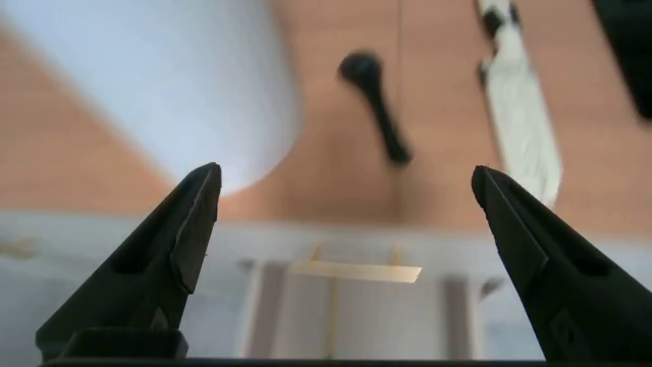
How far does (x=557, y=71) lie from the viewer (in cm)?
33.1

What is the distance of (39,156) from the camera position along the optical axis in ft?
1.258

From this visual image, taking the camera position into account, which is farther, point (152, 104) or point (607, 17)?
point (607, 17)

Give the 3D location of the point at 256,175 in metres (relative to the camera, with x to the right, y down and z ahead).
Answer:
(-0.063, -0.008, 0.304)

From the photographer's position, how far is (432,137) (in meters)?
0.312

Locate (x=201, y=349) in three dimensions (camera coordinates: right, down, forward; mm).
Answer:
(-389, 519, 1034)

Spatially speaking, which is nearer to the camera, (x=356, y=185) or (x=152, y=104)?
(x=152, y=104)

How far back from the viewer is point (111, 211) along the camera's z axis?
1.069 ft

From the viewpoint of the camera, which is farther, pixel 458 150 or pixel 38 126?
pixel 38 126

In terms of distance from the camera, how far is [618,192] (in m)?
0.263

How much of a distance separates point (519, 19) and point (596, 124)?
0.151 meters

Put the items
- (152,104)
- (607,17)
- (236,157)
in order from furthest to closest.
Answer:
(607,17) > (236,157) > (152,104)

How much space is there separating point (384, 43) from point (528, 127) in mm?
185

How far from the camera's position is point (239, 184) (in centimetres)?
29.9

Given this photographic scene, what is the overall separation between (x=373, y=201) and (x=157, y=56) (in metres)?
0.193

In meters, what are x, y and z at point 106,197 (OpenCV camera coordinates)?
(-0.223, 0.013, 0.335)

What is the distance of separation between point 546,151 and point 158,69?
11.68 inches

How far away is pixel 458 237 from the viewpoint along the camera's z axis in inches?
10.58

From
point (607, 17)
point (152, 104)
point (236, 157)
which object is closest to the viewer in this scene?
point (152, 104)

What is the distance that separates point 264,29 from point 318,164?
12.6 centimetres

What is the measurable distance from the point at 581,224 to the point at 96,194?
1.458 feet

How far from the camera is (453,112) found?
0.323 m

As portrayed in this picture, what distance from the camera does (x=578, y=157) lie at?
28.1 cm
